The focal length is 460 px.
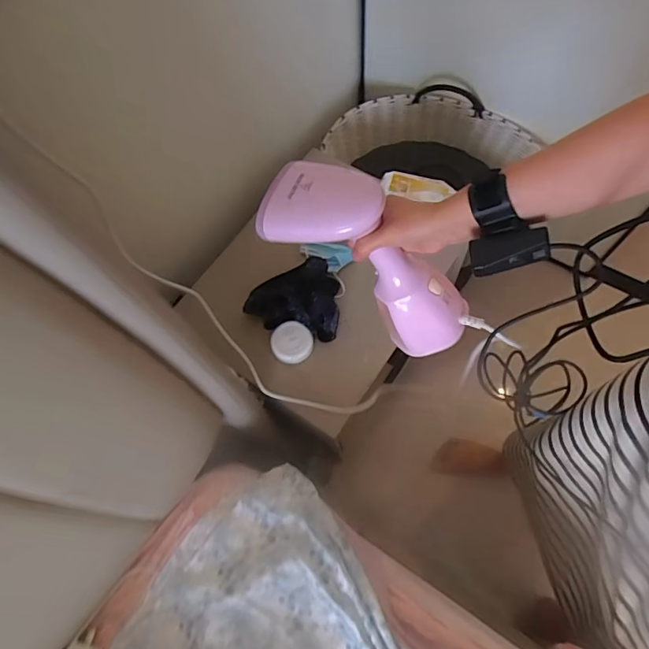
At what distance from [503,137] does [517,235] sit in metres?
0.80

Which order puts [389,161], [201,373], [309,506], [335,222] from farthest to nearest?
[389,161], [309,506], [201,373], [335,222]

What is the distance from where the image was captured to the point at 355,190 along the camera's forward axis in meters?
0.49

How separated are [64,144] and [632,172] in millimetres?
1226

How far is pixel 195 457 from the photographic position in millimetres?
642

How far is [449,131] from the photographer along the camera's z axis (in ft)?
3.78

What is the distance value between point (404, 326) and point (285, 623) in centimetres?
40.5

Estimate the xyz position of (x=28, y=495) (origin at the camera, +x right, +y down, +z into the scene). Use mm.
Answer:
(-258, 149, 401)

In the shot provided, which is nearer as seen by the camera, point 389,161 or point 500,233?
point 500,233

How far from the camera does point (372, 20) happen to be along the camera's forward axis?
107.0 centimetres

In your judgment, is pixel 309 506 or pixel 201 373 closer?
pixel 201 373

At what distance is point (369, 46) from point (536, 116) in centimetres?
43.7

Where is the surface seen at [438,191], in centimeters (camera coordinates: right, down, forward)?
(21.8, -25.5, 88.2)

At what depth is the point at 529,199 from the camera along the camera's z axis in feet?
1.39

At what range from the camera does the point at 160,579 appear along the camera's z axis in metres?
0.61

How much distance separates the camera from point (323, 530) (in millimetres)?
615

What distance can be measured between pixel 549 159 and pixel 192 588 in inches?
25.46

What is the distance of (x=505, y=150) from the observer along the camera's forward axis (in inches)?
43.65

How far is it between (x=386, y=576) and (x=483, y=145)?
1.00 m

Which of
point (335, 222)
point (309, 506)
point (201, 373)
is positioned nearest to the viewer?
point (335, 222)

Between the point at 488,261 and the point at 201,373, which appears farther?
the point at 201,373

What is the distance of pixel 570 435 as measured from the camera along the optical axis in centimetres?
68.9

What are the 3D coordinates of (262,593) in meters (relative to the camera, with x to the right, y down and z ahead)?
(-0.079, 0.344, 0.587)
